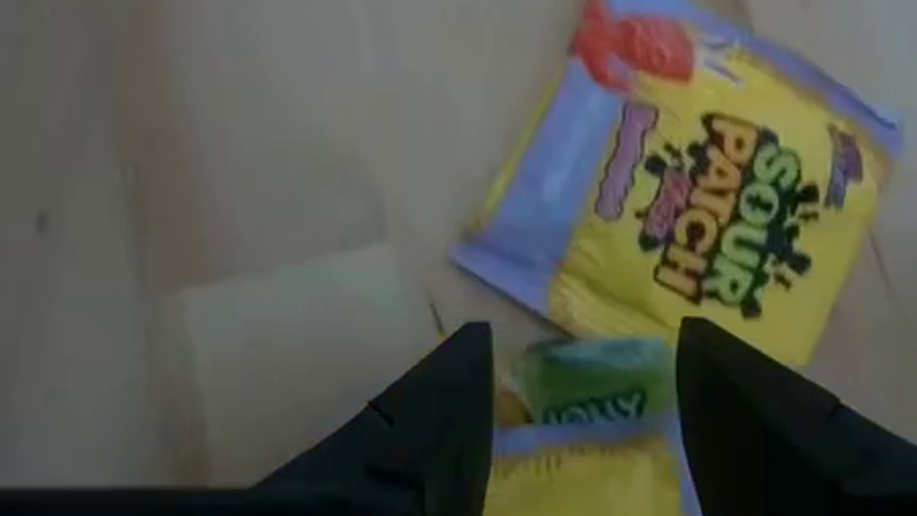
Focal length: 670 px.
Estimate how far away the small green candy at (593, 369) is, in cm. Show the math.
Physical size ≈ 1.5 cm
Opposite edges: (592, 340), (595, 420)
Apparent size = √((595 − 592)² + (420 − 340)²) = 80 px
Depth = focal length × physical size ÷ apparent size = 670 × 1.5 ÷ 80 = 12.6 cm
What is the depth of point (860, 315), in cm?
14.5
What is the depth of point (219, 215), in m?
0.126
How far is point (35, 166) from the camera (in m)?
0.122
